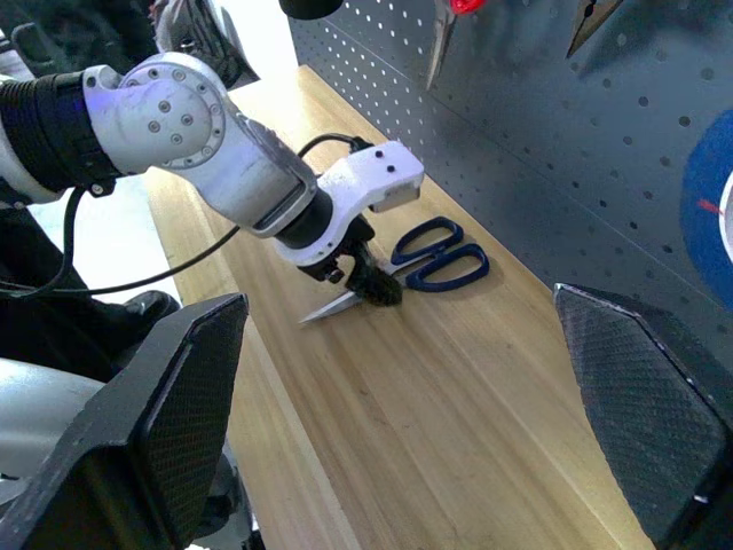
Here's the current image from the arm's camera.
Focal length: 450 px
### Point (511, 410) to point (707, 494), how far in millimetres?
About 275 mm.

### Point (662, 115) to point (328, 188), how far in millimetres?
About 210 mm.

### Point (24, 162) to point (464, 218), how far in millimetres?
About 355 mm.

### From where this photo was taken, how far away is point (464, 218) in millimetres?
About 454 mm.

